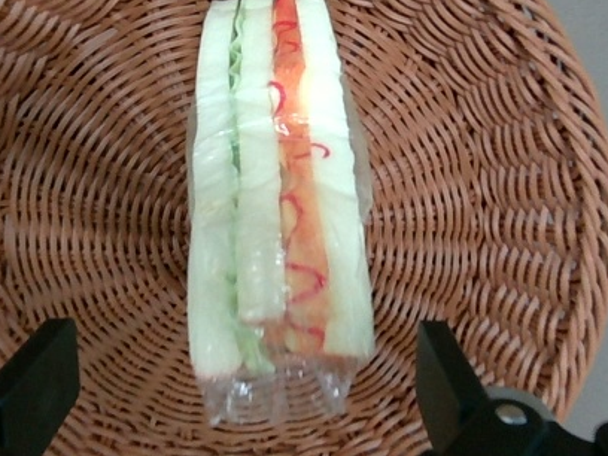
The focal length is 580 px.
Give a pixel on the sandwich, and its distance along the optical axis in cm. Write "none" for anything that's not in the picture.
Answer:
(277, 198), 16cm
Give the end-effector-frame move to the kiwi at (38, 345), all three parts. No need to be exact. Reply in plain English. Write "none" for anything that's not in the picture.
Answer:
none
